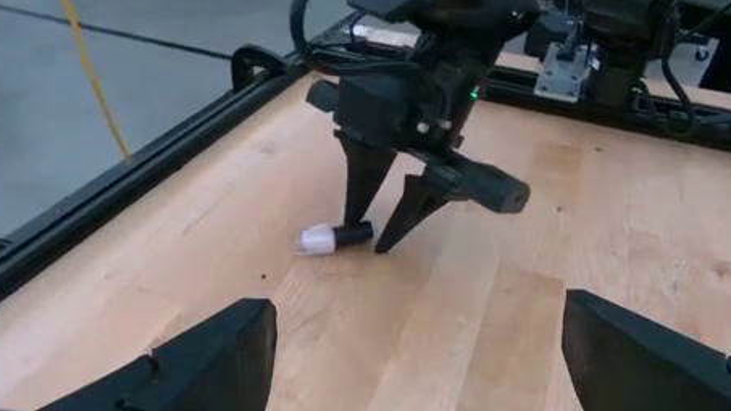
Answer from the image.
**Question:** What is the distance between the camera and point (x=380, y=203)?
**Answer:** I'd say 0.453 metres.

**Question:** Which is nearer in depth, point (x=0, y=39) or point (x=196, y=166)?
**Answer:** That's point (x=196, y=166).

**Question:** Less than 0.4 metres between the lens and point (x=728, y=182)?
**Answer:** Nope

**Question:** Give the depth of point (x=62, y=300) relative to the camera.
**Answer:** 0.349 metres from the camera.

**Question:** What's the distance between point (x=728, y=182) and point (x=62, y=300)?
**Answer:** I get 0.586 metres.

**Question:** Can you tell how far point (x=573, y=284) is from the camera?
**Answer:** Point (x=573, y=284) sits about 0.381 metres away.

